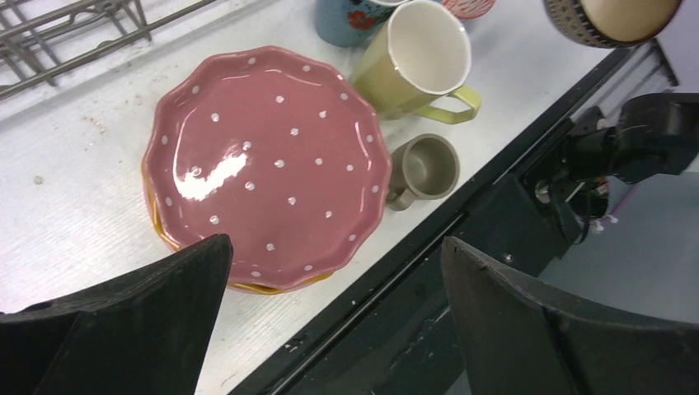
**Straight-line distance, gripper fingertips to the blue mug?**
24.9 cm

